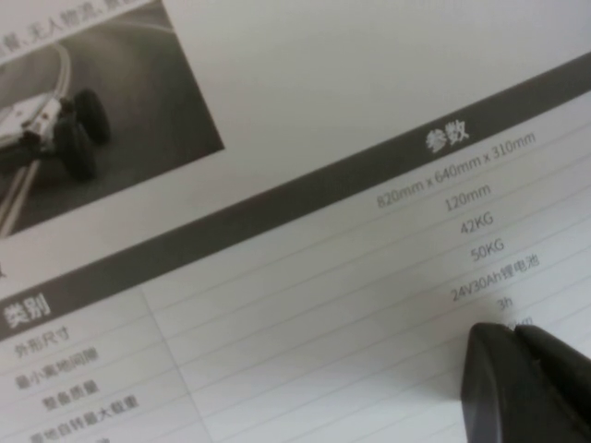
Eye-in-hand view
In this image, the depth of the black four-wheeled rover seen at (66, 137) is roughly 118 mm.
Pixel (202, 221) is at a depth of 123 mm.
Relative to the camera, pixel (346, 100) sits at a depth of 126 mm.
In this image, the depth of pixel (407, 76) is roughly 126 mm.
